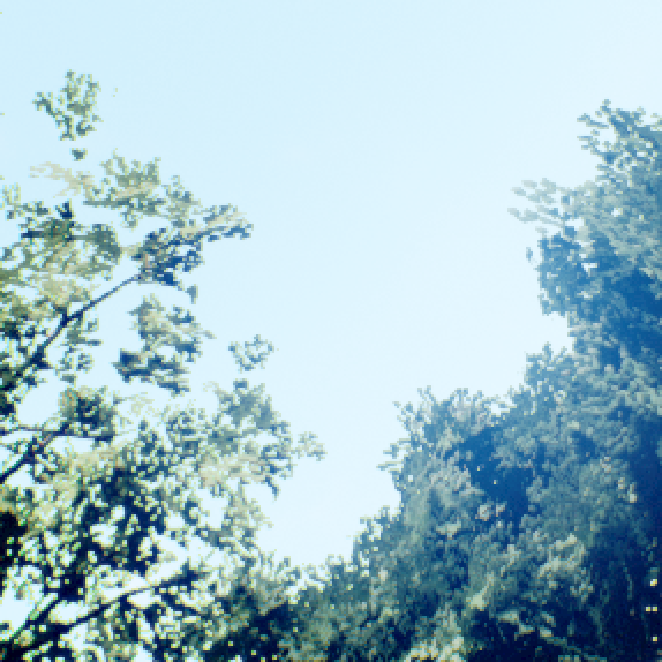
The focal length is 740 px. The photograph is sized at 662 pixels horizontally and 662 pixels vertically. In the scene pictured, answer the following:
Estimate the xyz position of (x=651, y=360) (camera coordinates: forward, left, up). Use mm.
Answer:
(24571, -11398, -1035)

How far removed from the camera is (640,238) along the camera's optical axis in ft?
52.0

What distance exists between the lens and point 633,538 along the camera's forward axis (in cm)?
3612

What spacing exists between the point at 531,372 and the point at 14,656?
1648 inches

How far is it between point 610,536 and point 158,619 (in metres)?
23.5

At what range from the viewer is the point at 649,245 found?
1590 centimetres

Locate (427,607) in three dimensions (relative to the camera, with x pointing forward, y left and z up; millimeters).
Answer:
(34713, -4798, -12364)

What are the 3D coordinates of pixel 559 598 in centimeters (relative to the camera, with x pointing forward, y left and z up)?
(3916, -1244, -1404)

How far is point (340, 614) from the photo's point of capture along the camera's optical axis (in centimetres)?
3347

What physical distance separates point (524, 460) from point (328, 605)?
45.0 feet

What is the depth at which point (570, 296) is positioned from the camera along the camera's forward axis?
30721mm

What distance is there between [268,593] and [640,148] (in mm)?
26188

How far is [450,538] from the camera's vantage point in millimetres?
37784

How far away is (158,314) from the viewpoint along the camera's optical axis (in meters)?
17.6

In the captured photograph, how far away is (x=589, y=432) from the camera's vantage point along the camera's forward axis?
76.3 feet

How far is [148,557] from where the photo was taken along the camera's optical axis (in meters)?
15.0

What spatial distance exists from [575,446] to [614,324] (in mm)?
22661
